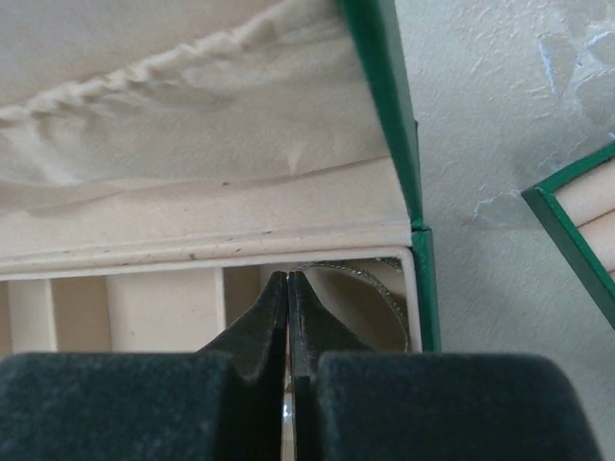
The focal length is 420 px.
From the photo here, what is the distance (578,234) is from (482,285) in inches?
1.52

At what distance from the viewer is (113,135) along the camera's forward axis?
0.297 ft

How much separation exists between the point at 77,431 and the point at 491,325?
152 mm

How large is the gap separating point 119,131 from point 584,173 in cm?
13.1

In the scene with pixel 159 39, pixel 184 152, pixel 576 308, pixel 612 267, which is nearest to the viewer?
pixel 159 39

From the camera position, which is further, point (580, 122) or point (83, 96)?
point (580, 122)

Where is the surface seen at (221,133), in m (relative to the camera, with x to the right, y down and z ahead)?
(-0.020, -0.022, 0.096)

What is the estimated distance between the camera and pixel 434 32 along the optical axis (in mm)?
161

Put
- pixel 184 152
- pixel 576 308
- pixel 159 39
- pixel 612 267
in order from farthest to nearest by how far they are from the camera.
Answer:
pixel 576 308 → pixel 612 267 → pixel 184 152 → pixel 159 39

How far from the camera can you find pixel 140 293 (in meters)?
0.194

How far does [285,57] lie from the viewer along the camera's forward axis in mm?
69

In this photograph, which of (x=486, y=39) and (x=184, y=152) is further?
(x=486, y=39)

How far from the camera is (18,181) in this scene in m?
0.105

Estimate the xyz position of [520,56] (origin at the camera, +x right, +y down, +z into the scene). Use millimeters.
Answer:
(76, -62, 152)

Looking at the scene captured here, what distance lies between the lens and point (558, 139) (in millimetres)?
148

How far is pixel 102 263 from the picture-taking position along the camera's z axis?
0.134 m

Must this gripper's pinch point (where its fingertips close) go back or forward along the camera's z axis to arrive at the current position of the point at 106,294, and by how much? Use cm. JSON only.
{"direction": "forward", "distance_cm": 5.0}

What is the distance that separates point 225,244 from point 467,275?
0.092 m

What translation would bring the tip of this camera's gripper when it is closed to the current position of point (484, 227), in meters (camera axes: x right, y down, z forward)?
(0.072, -0.019, 0.006)

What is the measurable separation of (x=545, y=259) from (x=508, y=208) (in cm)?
2.2

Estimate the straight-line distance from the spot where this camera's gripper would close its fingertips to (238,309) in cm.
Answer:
2.3

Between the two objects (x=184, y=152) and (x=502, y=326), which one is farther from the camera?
(x=502, y=326)

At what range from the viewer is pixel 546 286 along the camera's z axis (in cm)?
14.9

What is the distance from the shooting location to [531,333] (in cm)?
15.1

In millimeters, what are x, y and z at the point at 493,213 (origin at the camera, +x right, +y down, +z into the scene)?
(68, -6, 154)

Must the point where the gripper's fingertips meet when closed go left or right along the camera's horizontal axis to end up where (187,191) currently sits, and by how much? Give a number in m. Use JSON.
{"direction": "left", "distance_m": 0.029}

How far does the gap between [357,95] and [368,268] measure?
0.282 feet
